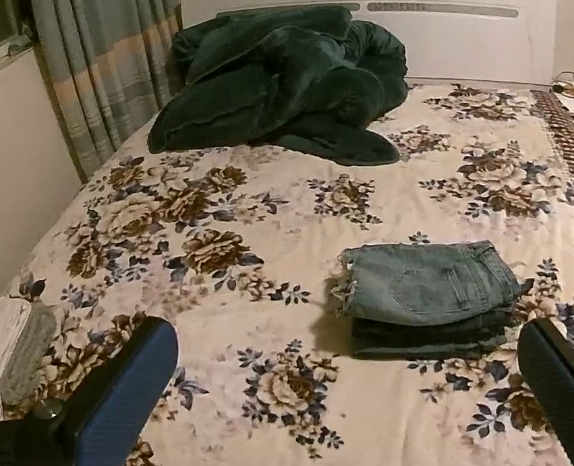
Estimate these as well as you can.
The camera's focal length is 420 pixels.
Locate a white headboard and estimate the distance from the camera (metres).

(464, 9), 1.50 m

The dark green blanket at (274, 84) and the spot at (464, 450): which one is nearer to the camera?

spot at (464, 450)

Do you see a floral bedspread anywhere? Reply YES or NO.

YES.

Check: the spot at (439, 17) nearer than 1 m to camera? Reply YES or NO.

NO.

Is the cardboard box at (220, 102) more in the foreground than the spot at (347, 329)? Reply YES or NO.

No cardboard box visible.

